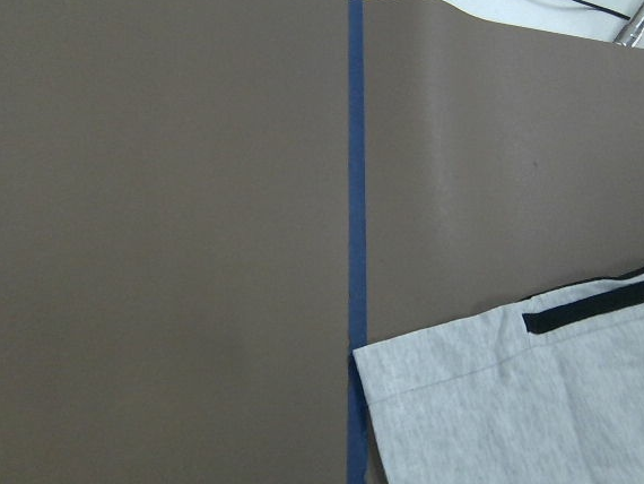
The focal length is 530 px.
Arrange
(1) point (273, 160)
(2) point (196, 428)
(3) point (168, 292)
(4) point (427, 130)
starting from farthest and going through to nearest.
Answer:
(4) point (427, 130), (1) point (273, 160), (3) point (168, 292), (2) point (196, 428)

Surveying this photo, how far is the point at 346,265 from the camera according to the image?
0.955ft

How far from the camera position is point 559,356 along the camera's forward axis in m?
0.295

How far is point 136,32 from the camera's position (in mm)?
320

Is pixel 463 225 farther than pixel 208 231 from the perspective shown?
Yes

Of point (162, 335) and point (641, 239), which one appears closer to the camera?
point (162, 335)

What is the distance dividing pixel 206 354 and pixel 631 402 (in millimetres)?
237

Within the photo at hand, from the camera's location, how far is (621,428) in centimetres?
28.8

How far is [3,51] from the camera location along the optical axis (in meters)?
0.298

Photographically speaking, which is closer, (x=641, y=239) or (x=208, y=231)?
(x=208, y=231)

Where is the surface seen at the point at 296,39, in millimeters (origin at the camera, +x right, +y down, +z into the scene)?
(-17, -132, 343)

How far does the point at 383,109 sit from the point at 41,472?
10.54 inches

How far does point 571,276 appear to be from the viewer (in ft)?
1.044

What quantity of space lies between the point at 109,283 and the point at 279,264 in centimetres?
8.6

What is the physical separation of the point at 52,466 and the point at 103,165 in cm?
15.0

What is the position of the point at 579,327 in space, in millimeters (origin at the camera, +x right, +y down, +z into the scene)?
(149, 49, 304)

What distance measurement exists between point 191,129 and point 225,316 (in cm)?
11.2

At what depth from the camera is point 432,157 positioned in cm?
32.9

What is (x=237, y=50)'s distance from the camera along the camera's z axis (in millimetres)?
330

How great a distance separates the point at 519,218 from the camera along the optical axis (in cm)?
32.6

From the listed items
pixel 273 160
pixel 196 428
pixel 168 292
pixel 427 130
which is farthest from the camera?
pixel 427 130

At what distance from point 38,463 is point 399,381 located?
0.169 metres

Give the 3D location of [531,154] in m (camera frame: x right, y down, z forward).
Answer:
(0.138, -0.058, 0.346)
